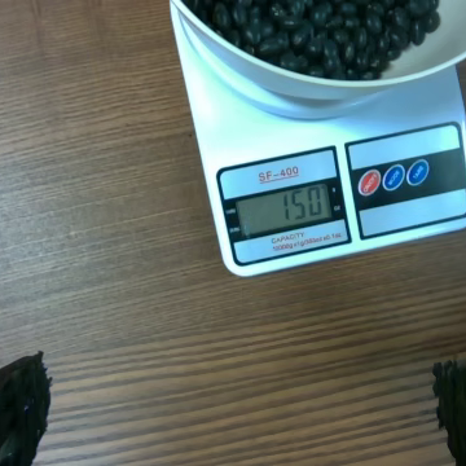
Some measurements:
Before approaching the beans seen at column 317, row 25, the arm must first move 0.031 metres right and 0.074 metres up.
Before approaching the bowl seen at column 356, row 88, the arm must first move 0.038 metres right and 0.052 metres up.
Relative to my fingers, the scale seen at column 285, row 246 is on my right.
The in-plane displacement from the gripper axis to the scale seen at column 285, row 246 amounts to 0.018 metres right and 0.039 metres down.
